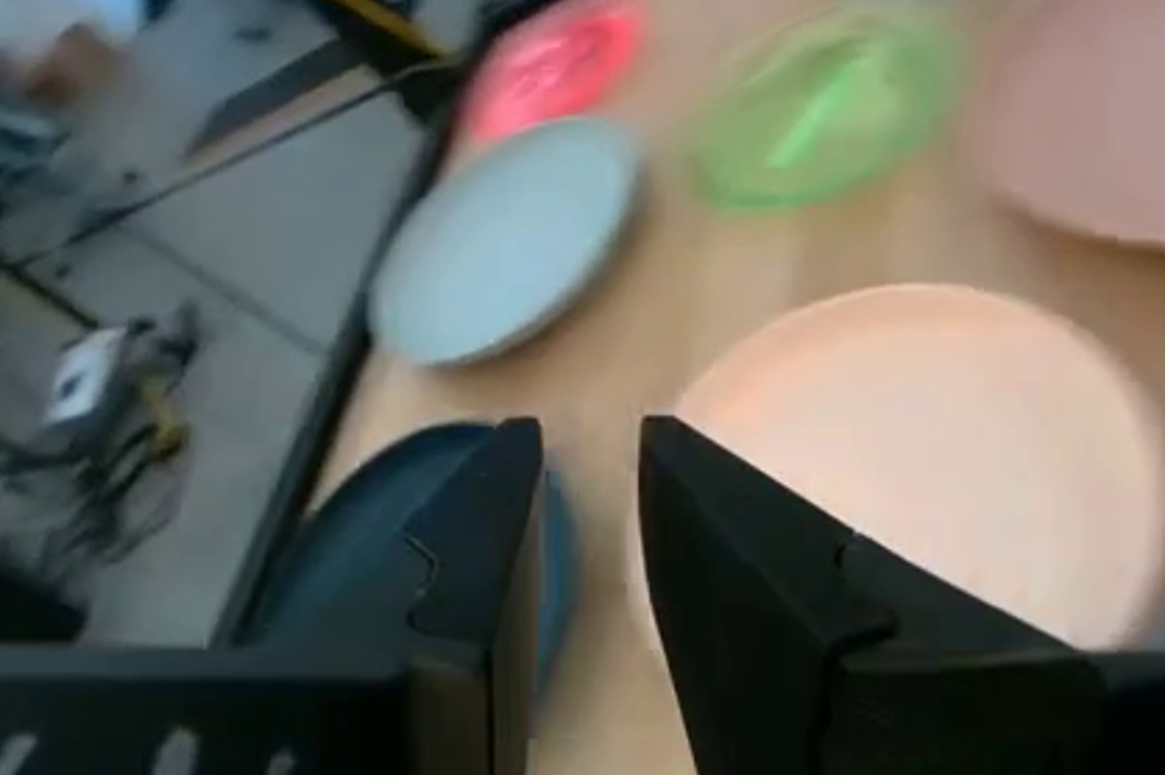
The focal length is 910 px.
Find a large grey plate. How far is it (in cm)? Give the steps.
Position in the image: (503, 246)
Opposite edges: (379, 340), (631, 151)
Apparent size = √((631 − 379)² + (340 − 151)²) = 315 px
Actual size ≈ 20.1 cm
Distance = focal length × actual size / apparent size = 910 × 20.1 / 315 = 58.1 cm
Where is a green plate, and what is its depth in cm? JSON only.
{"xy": [831, 104], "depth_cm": 49.9}
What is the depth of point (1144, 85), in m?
0.39
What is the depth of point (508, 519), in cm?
7.8
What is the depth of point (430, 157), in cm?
73.5
